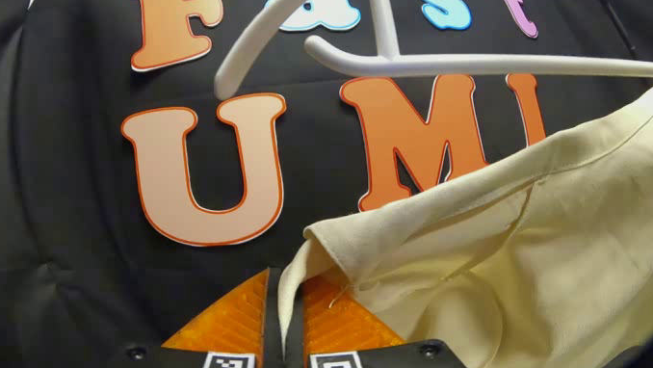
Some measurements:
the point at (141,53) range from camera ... 51.1 cm
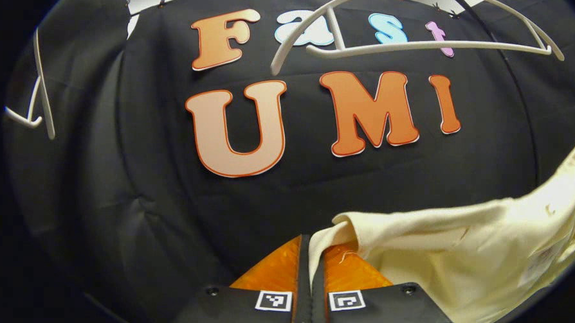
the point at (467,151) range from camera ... 50.3 cm
